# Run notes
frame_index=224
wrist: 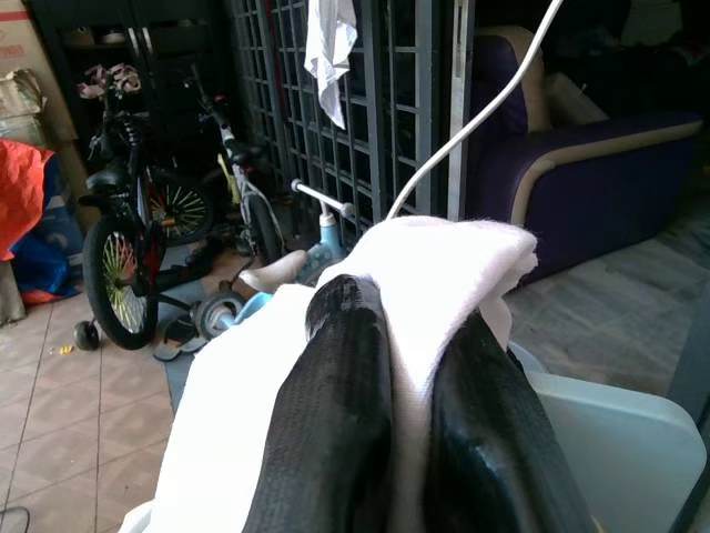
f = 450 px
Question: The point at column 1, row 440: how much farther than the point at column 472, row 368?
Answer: Approx. 1.086 metres.

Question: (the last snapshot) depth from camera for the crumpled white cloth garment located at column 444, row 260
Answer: Approx. 0.074 metres.

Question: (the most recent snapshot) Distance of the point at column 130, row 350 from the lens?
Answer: Approx. 1.323 metres.

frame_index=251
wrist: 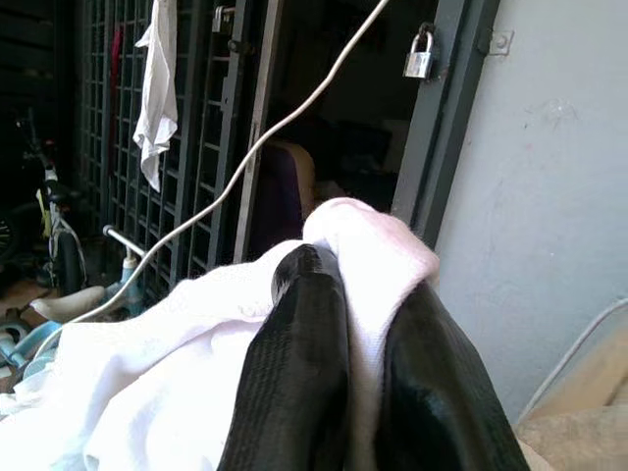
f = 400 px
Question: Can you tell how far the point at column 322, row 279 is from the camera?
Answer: Approx. 0.069 metres.

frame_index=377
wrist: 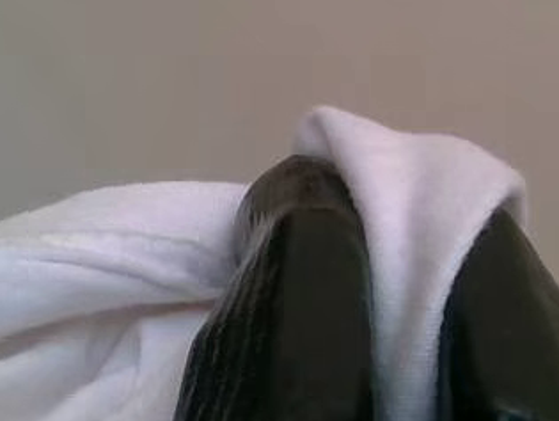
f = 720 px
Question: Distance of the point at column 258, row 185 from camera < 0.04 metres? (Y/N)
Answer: N.

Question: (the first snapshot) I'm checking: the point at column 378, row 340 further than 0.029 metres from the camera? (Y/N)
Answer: Y.

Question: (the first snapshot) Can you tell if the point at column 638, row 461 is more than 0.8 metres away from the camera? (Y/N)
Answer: N.

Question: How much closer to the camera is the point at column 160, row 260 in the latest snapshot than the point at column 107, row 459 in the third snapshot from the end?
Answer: 0.981 metres.

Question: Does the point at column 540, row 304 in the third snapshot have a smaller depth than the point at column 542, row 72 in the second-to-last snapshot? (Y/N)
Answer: Y.

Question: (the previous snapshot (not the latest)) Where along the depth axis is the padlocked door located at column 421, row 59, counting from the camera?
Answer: Approx. 0.651 metres.

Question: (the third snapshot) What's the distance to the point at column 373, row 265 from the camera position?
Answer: Approx. 0.066 metres.

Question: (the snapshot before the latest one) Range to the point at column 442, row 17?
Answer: Approx. 0.643 metres.

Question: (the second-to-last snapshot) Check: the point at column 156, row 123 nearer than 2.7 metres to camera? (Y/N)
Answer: Y.

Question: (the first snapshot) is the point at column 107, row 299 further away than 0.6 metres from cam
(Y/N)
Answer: Y.

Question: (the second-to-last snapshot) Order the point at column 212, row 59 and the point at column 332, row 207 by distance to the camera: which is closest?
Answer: The point at column 332, row 207.

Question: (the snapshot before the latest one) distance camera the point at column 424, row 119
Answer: Approx. 0.687 metres.

